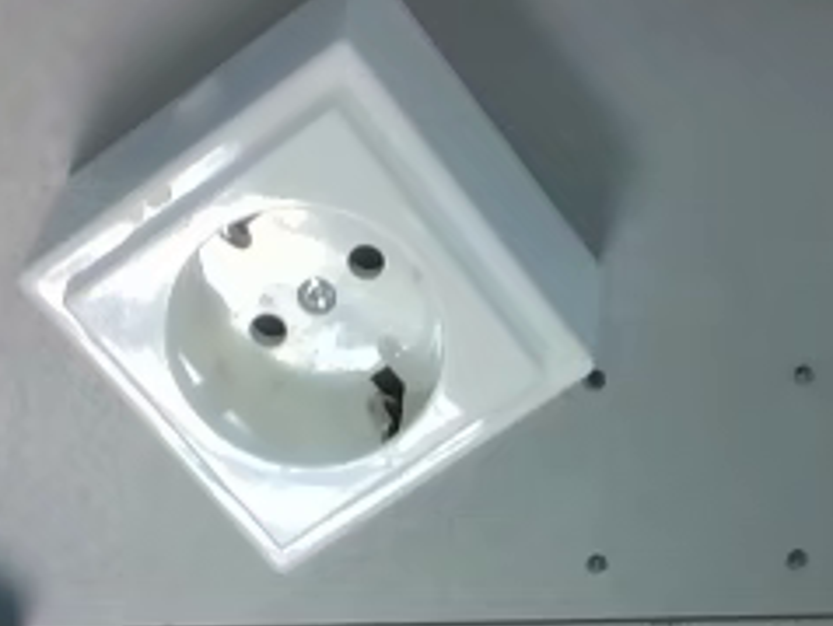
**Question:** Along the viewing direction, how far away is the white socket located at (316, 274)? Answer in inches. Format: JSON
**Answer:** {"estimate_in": 12.6}

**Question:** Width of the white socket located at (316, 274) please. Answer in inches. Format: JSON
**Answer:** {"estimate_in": 2.7}

